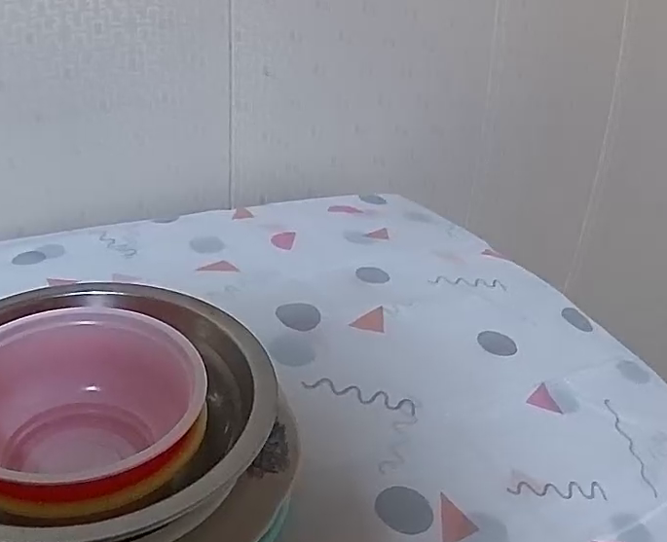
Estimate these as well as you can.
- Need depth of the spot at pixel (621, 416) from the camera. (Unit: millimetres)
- around 384 mm
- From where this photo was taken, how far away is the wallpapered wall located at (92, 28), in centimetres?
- around 49.1 cm
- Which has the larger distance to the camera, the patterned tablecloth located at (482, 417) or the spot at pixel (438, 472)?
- the patterned tablecloth located at (482, 417)
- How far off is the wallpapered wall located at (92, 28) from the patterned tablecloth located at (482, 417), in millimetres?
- around 454 mm
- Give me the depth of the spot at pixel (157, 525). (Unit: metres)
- around 0.177 m
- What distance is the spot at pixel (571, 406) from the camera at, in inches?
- around 15.1 in
